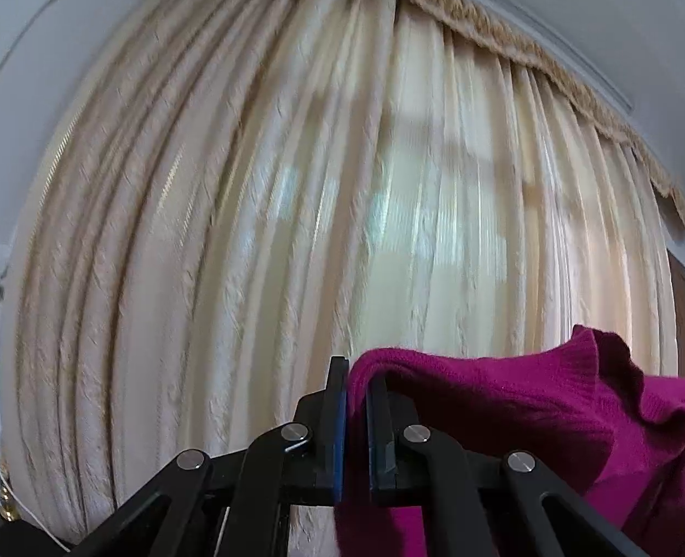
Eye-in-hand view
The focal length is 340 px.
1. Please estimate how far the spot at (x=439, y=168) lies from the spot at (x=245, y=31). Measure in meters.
0.577 m
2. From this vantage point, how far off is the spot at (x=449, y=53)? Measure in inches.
33.9 in
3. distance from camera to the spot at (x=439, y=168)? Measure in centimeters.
72.7 cm
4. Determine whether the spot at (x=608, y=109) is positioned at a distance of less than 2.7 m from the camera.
yes
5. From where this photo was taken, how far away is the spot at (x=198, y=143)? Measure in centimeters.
54.0 cm
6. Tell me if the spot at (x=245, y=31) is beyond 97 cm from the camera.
no
